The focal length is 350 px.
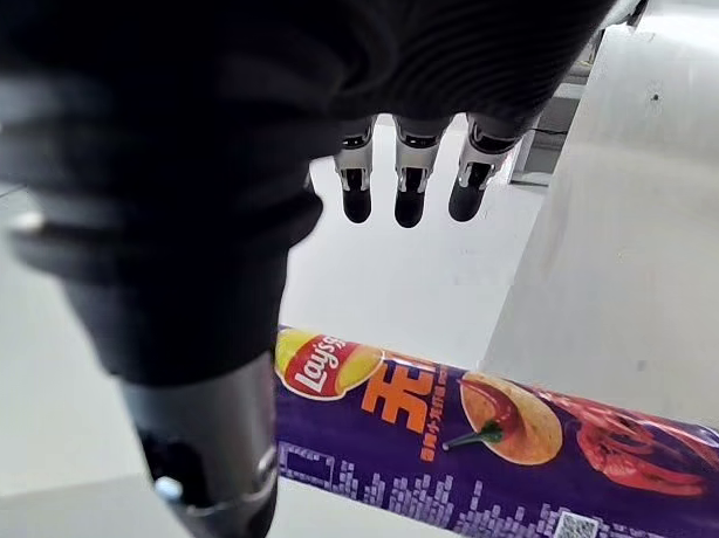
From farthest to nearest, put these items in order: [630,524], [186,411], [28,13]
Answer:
[630,524] > [186,411] > [28,13]

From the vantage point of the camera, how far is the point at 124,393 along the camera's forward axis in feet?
0.202

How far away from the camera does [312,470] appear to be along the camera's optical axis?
137 mm

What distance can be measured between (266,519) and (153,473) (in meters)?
0.028

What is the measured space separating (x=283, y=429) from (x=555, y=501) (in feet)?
0.334

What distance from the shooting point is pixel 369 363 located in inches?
5.95

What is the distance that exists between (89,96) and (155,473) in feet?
0.210

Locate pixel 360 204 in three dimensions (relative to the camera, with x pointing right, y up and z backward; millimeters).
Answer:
(0, 36, -197)

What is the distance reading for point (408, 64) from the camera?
69 mm

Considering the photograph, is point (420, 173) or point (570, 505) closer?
point (570, 505)

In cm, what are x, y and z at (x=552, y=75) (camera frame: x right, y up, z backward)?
(4.0, 4.0, -7.6)

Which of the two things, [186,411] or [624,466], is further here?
[624,466]

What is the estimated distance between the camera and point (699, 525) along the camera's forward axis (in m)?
0.115

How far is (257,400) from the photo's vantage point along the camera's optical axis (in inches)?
2.63

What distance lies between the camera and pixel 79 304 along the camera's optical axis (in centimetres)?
5.3

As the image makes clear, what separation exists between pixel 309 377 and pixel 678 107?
12.52 inches

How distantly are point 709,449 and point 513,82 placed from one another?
0.158m

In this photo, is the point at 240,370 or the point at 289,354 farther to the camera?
the point at 289,354

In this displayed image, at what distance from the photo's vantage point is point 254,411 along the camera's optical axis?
2.65 inches

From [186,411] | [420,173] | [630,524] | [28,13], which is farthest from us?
[420,173]

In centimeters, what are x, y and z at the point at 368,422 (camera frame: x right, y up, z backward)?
(0.3, -6.0, -13.5)

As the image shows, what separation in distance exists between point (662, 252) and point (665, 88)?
141 millimetres

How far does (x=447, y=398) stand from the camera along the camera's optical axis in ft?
0.462
